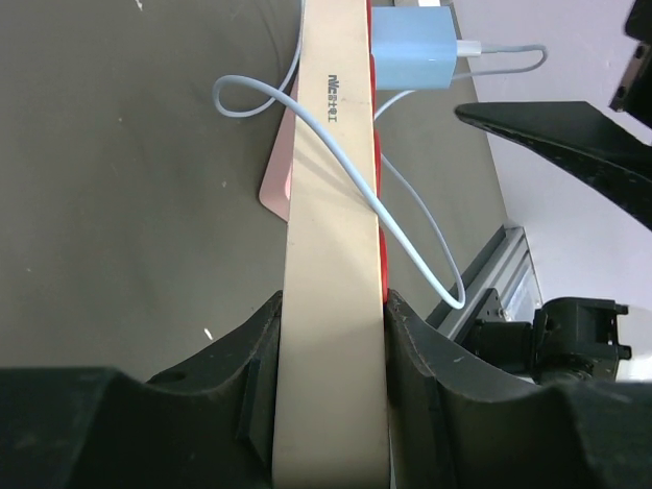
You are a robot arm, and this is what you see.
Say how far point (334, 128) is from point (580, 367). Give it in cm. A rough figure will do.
The estimated distance from point (580, 367) to point (334, 128) is 37 centimeters.
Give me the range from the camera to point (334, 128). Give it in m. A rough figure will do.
From the viewpoint of this photo, point (334, 128) is 0.14 meters away.
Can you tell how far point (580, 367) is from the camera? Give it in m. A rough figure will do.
Looking through the camera, point (580, 367) is about 0.38 meters away.
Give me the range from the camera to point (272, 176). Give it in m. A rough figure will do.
Point (272, 176) is at a depth of 0.26 meters.
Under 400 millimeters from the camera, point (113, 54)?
Yes.
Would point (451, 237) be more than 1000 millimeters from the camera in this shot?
No.
